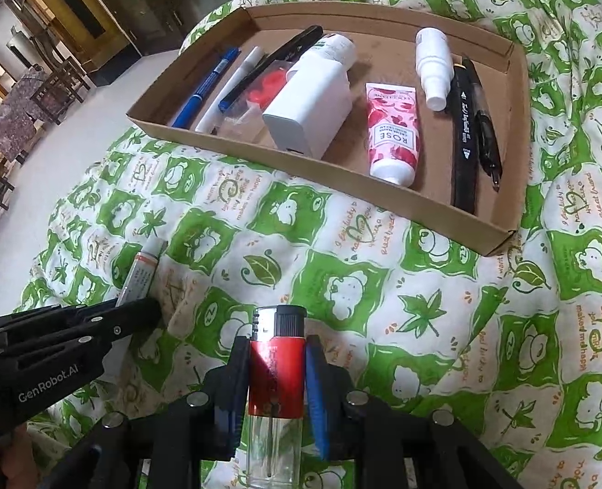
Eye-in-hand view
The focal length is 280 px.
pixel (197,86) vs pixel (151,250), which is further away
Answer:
Pixel (197,86).
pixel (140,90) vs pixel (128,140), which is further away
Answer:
Pixel (140,90).
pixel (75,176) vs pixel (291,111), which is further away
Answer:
Pixel (75,176).
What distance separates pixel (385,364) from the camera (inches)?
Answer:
Approximately 4.9 inches.
